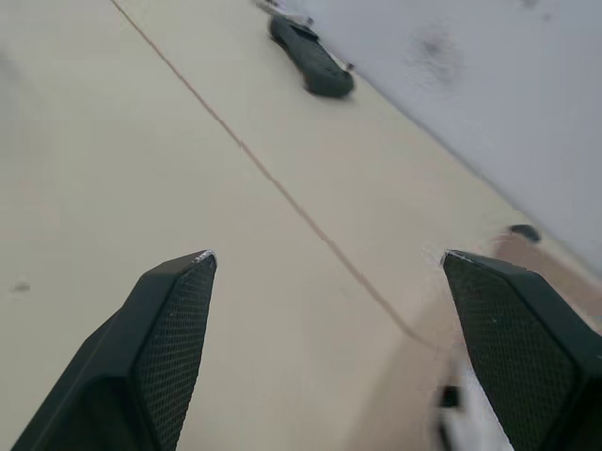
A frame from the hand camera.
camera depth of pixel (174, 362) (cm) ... 7
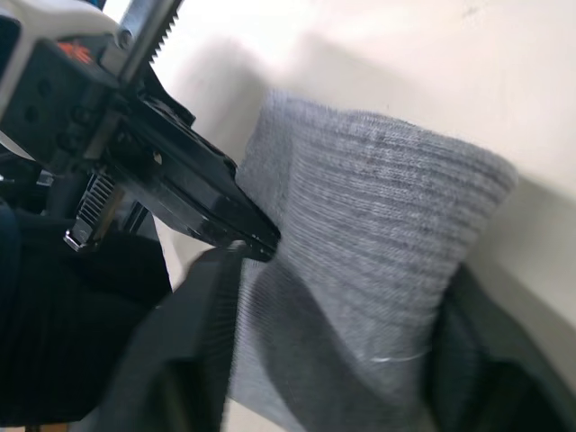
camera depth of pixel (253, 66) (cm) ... 18
